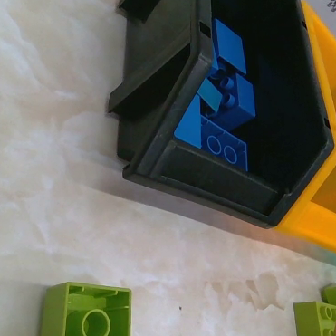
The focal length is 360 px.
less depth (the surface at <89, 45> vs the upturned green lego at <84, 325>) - the upturned green lego at <84, 325>
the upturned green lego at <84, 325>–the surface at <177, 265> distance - 7.6 cm
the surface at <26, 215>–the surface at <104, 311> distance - 5.6 cm
